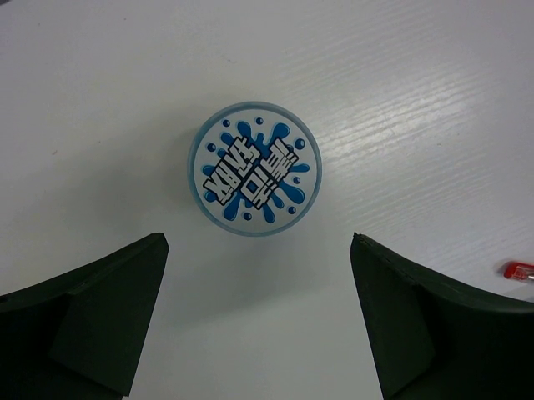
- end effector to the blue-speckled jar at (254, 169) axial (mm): 29
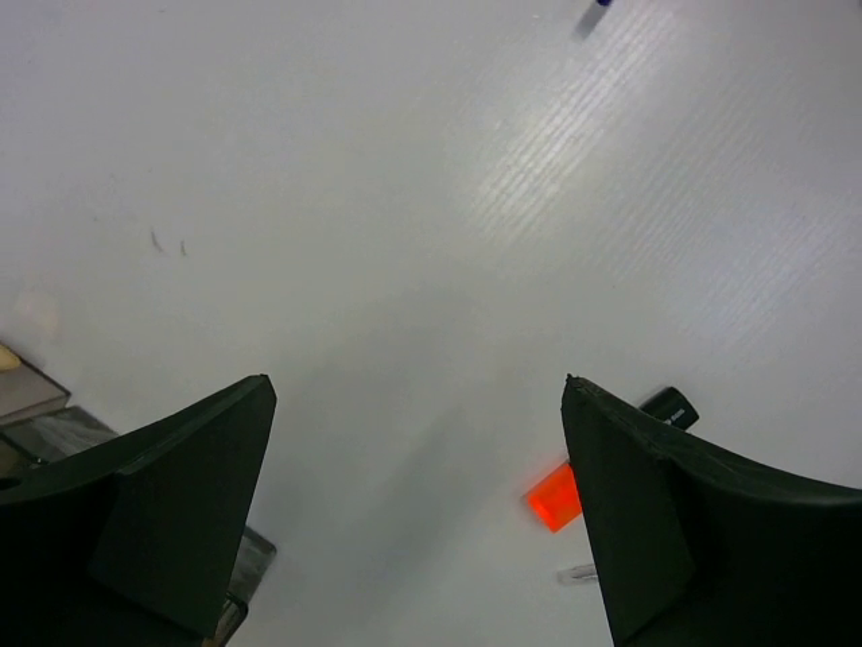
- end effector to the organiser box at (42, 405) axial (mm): 74
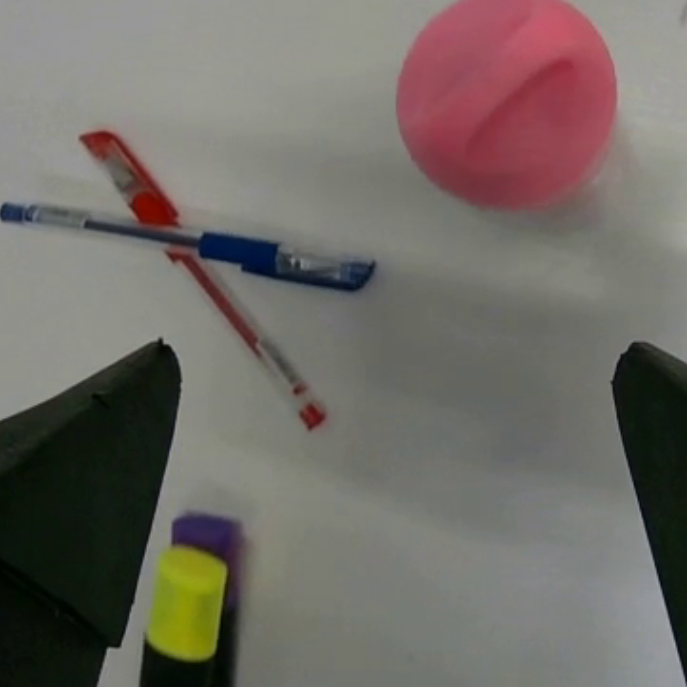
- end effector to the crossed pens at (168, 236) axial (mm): 110
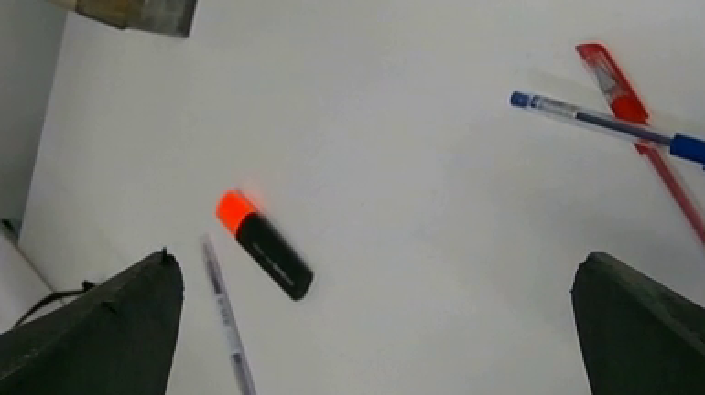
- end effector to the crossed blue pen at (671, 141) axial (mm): 139
